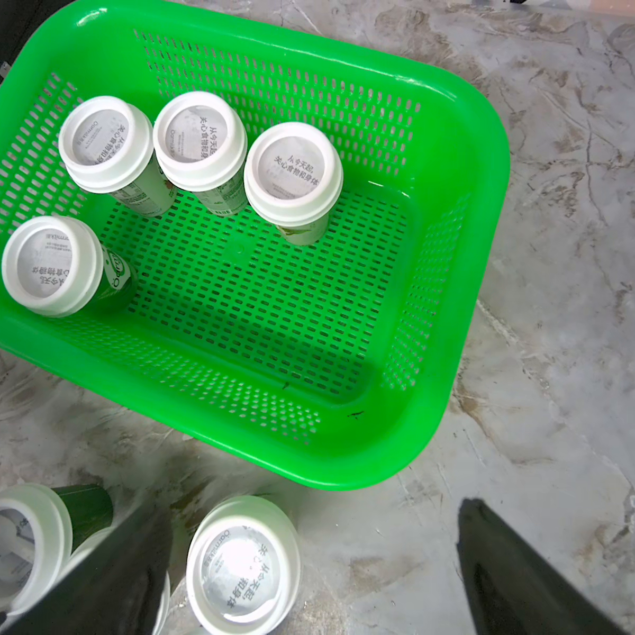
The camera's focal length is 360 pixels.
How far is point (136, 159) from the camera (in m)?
0.272
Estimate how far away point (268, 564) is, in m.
0.217
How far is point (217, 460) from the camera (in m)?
0.301
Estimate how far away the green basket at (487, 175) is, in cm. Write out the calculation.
True span ≈ 26.8 cm
Opposite edges: (143, 414), (309, 34)
Span in pixels = √((309 - 143)² + (414 - 34)²) = 415 px
Distance from the camera = focal length · true span / span in pixels = 360 · 26.8 / 415 = 23.2 cm
